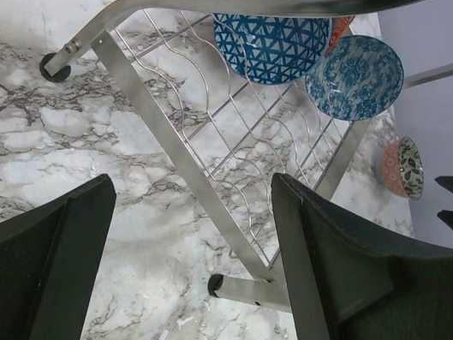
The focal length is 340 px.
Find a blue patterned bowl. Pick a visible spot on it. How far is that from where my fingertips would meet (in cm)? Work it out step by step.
Where the fingertips would meet: pixel (192, 180), depth ≈ 14.9 cm
Blue patterned bowl: pixel (354, 83), depth ≈ 46.8 cm
Ahead = object depth − fingertip depth = 46.8 − 14.9 = 31.9 cm
Right of the fingertips ≈ 21.2 cm
Down from the fingertips ≈ -9.6 cm
Total distance = √(ahead² + right² + down²) = √(31.9² + 21.2² + (-9.6)²) = 39.5 cm
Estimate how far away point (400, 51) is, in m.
0.783
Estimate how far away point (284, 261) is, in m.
0.127
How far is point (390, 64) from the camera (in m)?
0.414
